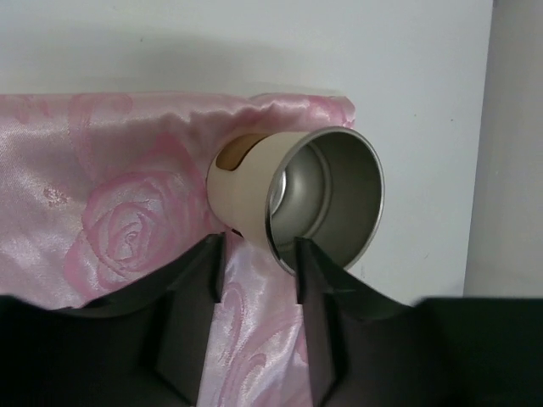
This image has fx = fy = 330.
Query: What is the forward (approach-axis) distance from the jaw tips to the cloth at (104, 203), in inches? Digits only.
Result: 1.0
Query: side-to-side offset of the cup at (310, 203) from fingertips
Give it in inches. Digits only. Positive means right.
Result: +1.2
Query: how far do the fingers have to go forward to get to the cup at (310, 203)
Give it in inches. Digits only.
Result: 2.1
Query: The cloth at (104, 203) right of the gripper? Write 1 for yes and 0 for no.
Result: 0
